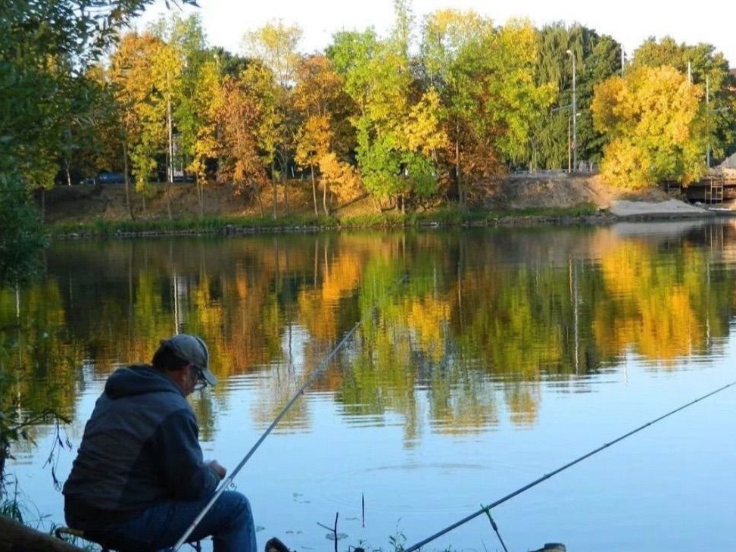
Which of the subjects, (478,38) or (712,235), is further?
(478,38)

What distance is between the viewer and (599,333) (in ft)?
61.6

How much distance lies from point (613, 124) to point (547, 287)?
134ft

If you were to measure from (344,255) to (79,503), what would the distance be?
3332 cm

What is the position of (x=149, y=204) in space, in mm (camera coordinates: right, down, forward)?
(-10804, -3558, 59914)

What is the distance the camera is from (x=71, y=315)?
2315 cm

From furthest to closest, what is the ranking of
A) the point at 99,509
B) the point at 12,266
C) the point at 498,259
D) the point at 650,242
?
1. the point at 650,242
2. the point at 498,259
3. the point at 12,266
4. the point at 99,509

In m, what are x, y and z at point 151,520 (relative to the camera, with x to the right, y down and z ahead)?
(-0.92, 1.04, 5.16)

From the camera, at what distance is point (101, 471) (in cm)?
505

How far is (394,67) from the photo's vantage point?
193ft

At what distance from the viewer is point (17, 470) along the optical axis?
34.1 ft

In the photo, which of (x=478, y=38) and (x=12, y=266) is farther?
(x=478, y=38)

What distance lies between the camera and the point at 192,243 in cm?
4810

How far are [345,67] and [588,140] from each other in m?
17.6

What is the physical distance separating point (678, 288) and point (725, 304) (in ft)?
10.2

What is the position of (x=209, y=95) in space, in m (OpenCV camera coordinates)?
(-7.63, -8.71, 58.33)

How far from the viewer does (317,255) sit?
127 ft

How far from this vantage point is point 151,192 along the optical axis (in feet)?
193

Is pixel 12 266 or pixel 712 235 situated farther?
pixel 712 235

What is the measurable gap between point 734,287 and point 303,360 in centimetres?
1174

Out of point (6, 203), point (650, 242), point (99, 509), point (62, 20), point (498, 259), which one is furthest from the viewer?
point (650, 242)

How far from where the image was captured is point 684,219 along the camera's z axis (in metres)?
59.6

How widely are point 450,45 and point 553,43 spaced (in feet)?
60.4
